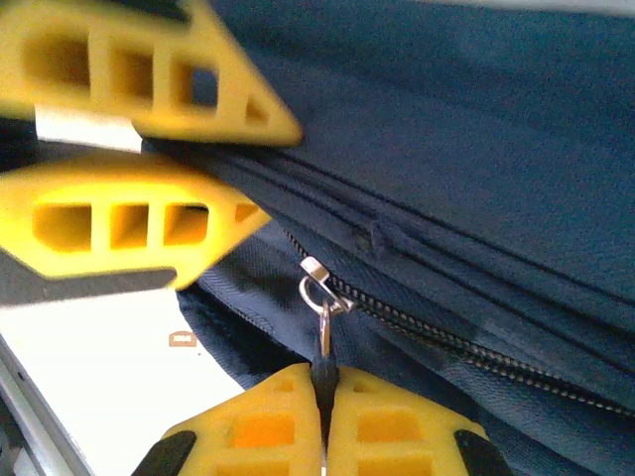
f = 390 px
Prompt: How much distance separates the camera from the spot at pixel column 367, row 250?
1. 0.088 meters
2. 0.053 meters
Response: 1. 0.088 meters

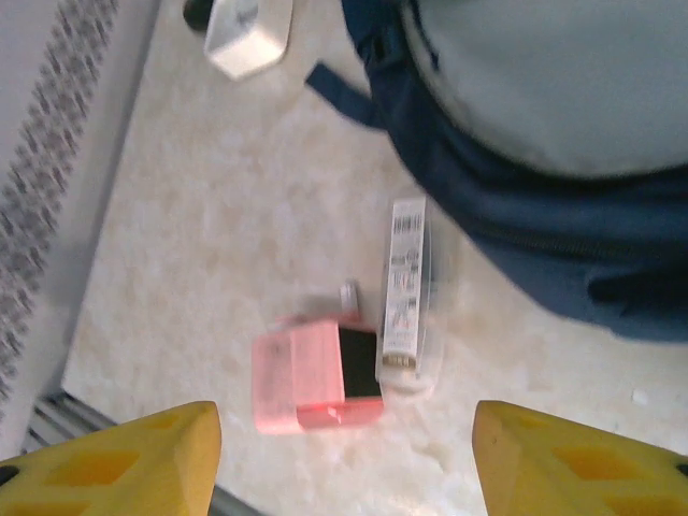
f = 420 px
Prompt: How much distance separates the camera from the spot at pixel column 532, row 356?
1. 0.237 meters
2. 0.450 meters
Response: 1. 0.237 meters

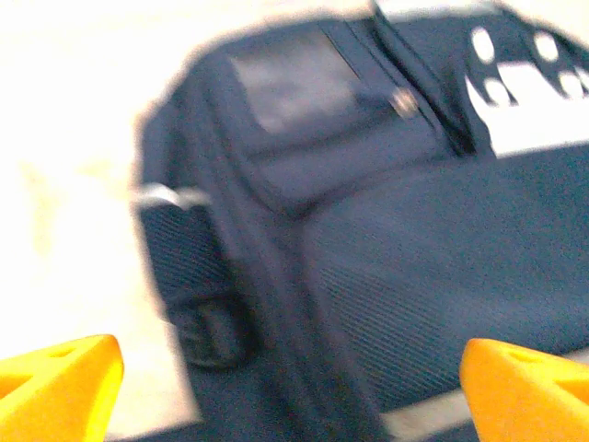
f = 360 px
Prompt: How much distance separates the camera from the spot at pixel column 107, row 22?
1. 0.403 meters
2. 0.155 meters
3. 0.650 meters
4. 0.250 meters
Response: 1. 0.403 meters

